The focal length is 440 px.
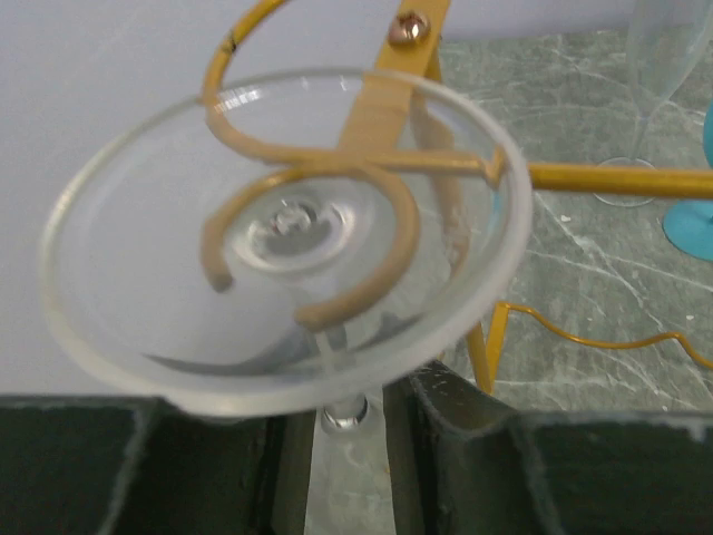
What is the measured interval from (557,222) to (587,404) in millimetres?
187

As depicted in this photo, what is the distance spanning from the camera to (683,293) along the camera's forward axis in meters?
0.371

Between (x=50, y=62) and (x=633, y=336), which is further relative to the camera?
(x=633, y=336)

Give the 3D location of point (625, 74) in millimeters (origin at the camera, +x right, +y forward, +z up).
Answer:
(337, 537, 245)

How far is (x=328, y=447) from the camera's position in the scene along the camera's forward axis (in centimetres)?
38.4

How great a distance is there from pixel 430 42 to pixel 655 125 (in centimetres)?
51.2

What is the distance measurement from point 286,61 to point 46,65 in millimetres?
222

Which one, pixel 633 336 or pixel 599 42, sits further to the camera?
pixel 599 42

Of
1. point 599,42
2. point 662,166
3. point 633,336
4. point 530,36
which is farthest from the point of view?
point 530,36

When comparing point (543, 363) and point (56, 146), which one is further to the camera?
point (543, 363)

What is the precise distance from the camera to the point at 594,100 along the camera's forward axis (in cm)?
52.7

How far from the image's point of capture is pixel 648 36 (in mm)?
322

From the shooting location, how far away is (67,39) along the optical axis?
224 millimetres

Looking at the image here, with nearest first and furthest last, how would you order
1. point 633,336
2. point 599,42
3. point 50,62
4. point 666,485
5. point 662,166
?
point 666,485
point 50,62
point 633,336
point 662,166
point 599,42

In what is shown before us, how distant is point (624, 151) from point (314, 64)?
1.138 ft

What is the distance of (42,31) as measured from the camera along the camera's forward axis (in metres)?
0.213

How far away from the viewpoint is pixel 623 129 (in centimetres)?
48.9

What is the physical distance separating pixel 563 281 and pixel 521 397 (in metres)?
0.120

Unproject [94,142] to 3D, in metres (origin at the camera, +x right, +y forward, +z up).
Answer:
(-0.149, 0.246, 0.073)

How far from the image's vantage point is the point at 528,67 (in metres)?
0.596

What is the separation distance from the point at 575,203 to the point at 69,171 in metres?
0.443

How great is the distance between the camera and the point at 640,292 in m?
0.383

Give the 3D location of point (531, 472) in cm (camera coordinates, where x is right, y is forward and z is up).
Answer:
(1.3, 3.1, -1.5)
